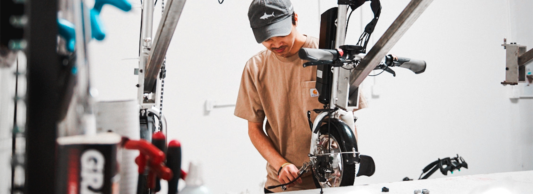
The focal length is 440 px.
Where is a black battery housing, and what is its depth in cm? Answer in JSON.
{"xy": [326, 45], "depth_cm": 171.8}
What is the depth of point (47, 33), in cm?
69.5
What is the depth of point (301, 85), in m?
2.23
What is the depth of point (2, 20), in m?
0.72
